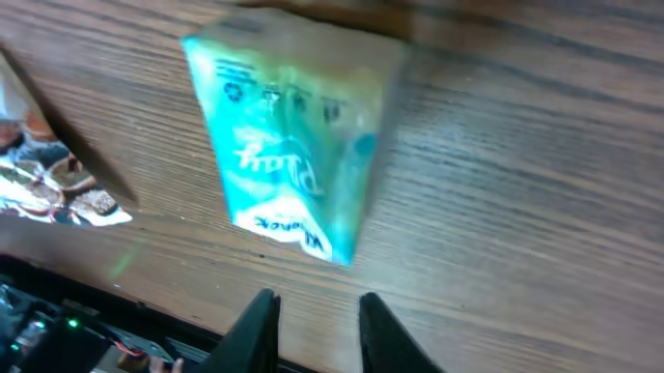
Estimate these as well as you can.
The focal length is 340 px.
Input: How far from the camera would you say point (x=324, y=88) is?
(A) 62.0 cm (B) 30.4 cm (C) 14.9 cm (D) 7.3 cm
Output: D
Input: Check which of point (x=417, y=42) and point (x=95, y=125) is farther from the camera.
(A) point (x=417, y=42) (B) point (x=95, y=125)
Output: B
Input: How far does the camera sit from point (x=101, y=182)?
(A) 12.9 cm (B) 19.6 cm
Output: B
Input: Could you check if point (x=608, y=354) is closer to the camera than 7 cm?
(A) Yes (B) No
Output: B
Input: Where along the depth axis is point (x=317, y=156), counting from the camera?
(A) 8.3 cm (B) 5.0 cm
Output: A
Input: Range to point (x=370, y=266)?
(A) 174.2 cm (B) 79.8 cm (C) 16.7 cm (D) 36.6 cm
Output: C
